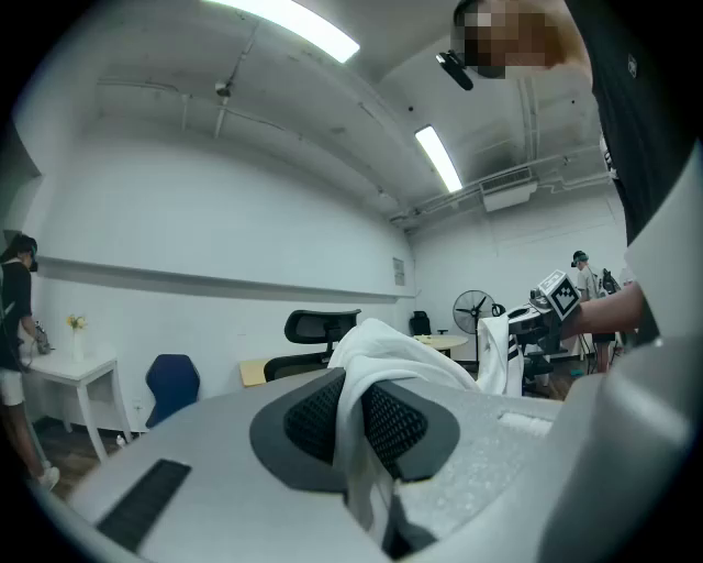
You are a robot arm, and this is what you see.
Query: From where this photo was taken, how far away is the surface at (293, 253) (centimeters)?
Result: About 182.9 cm
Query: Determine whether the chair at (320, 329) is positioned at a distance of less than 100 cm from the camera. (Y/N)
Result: Y
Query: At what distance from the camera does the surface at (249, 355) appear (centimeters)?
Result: About 142.4 cm
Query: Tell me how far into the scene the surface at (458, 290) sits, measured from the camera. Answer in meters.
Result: About 3.081 m
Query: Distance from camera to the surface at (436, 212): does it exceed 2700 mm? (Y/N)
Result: Y
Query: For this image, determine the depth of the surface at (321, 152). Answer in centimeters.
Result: About 183.2 cm
